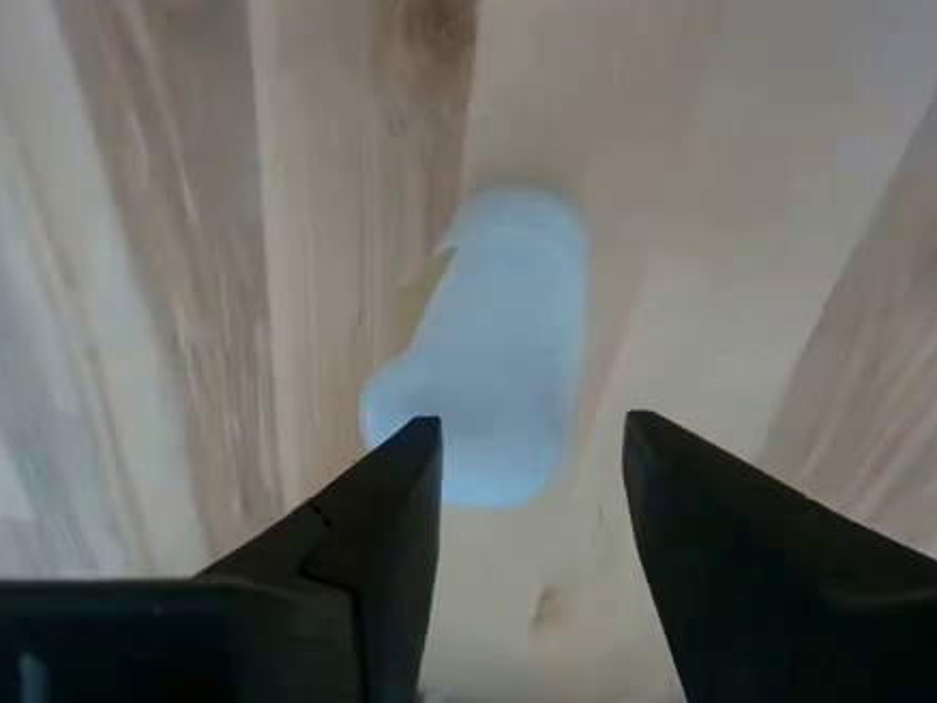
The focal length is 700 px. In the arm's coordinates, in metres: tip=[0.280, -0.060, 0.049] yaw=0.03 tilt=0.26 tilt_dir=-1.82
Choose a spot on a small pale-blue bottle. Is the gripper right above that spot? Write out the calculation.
Small pale-blue bottle: pixel (487, 350)
Spot straight below the gripper: (529, 446)
Error right in the image ≈ -0.008 m
Error up in the image ≈ 0.009 m
Image right, in the arm's axes = (cos(yaw), sin(yaw)) = (cos(0.03), sin(0.03)) = (1.000, 0.030)
Image up, in the arm's axes = (-sin(yaw), cos(yaw)) = (-0.030, 1.000)
Move = error right × image right + error up × image up = -0.008 × (1.000, 0.030) + 0.009 × (-0.030, 1.000) = (-0.008, 0.009) m
New position = tip + move = (0.280, -0.060) + (-0.008, 0.009) = (0.272, -0.051) m
Length of the move = √((-0.008)² + 0.009²) = 0.012 m
Lined up (within 0.02 m)? 0.012 < 0.02, so yes
